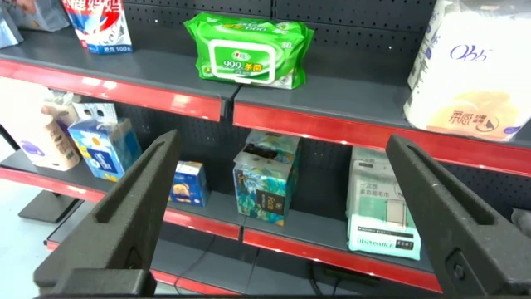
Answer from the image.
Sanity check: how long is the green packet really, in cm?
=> 18.1 cm
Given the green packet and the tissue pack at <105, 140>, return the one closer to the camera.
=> the green packet
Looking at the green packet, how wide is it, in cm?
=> 11.3 cm
